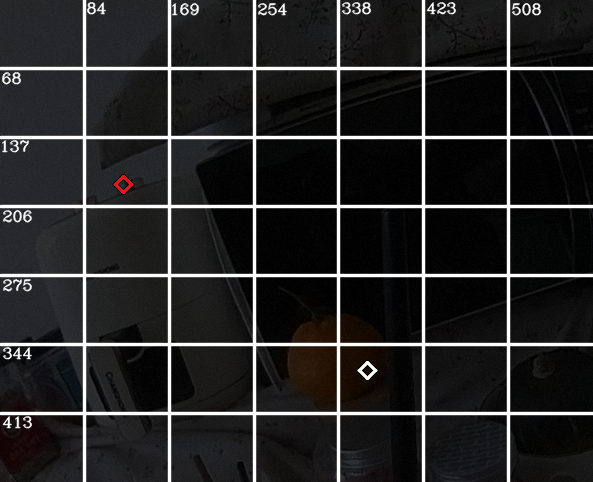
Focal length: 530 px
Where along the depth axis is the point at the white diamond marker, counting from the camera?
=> I'd estimate 40.9 centimeters.
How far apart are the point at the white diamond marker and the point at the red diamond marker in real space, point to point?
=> My estimate is 41.3 centimeters.
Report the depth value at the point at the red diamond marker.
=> Close to 65.4 centimeters.
